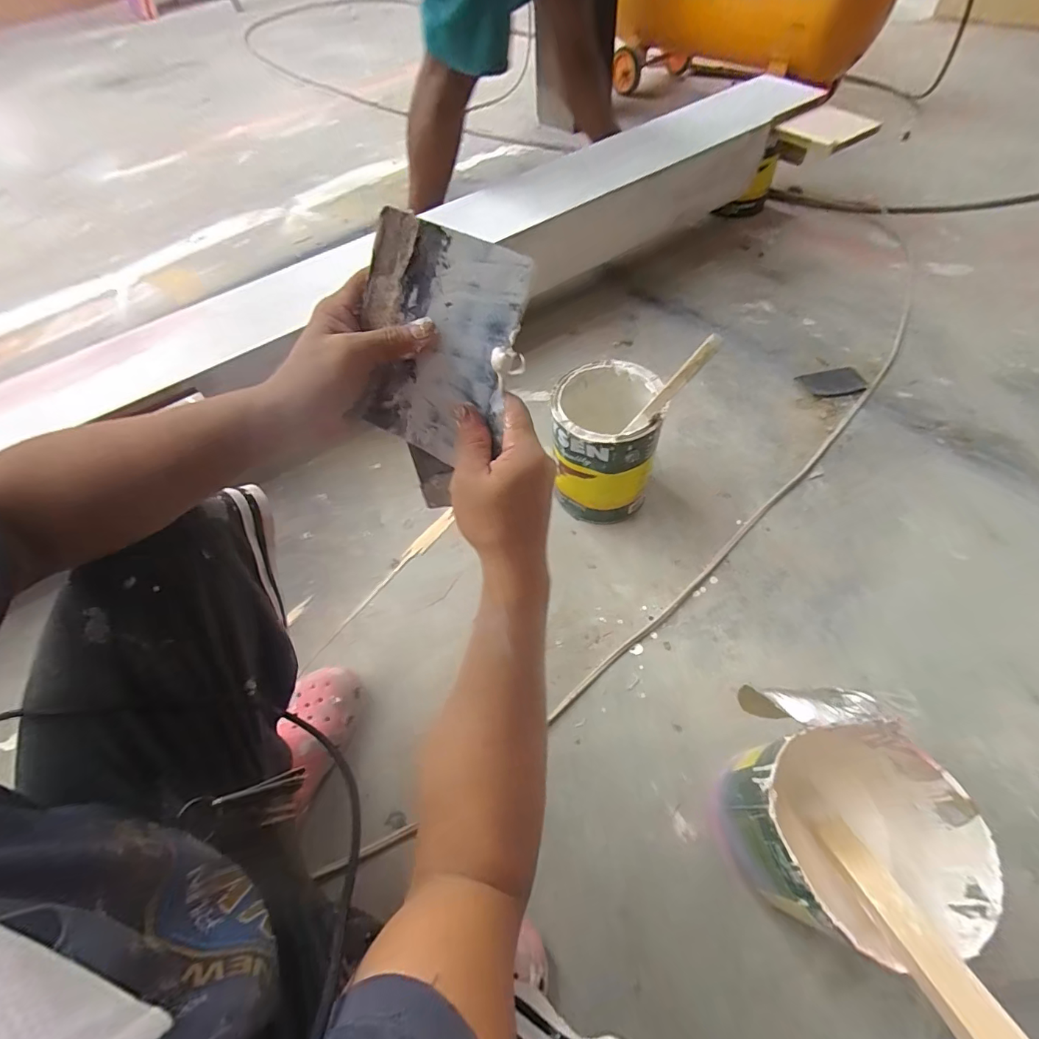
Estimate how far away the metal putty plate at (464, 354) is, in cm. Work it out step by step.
Opposite edges: (459, 231), (418, 450)
Physical span ≈ 14.9 cm
Span in the image = √((459 - 418)² + (450 - 231)²) = 223 px
Focal length ≈ 470 px
Depth = focal length · physical span / span in the image = 470 · 14.9 / 223 = 31.4 cm
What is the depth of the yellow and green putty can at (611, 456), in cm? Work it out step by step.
Opposite edges: (607, 360), (607, 523)
Physical span ≈ 26.7 cm
Span in the image = 523 - 360 = 163 px
Depth = focal length · physical span / span in the image = 470 · 26.7 / 163 = 77.0 cm
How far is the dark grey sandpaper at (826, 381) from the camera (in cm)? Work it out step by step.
Opposite edges: (801, 387), (864, 378)
Physical span ≈ 12.7 cm
Span in the image = √((864 - 801)² + (387 - 378)²) = 64 px
Depth = focal length · physical span / span in the image = 470 · 12.7 / 64 = 93.3 cm
